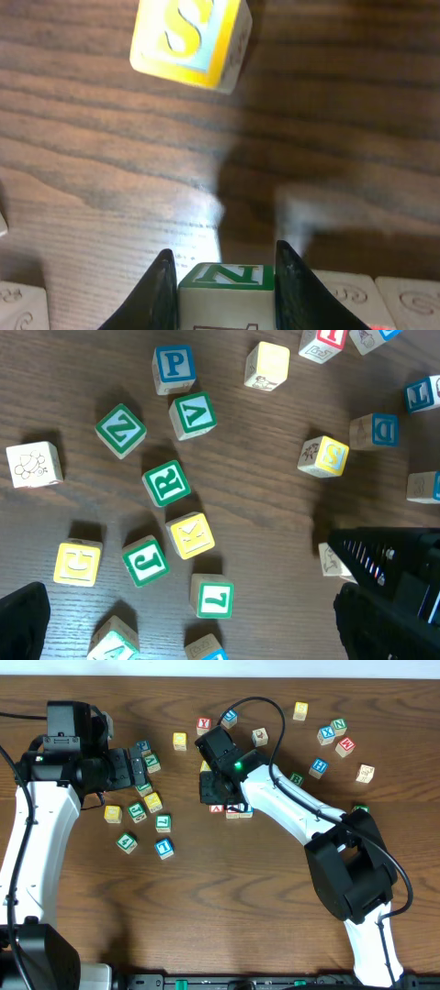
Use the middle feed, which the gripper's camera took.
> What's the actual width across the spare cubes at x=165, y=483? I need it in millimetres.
32 millimetres wide.
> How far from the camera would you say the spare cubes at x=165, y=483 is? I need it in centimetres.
Approximately 24.0 centimetres.
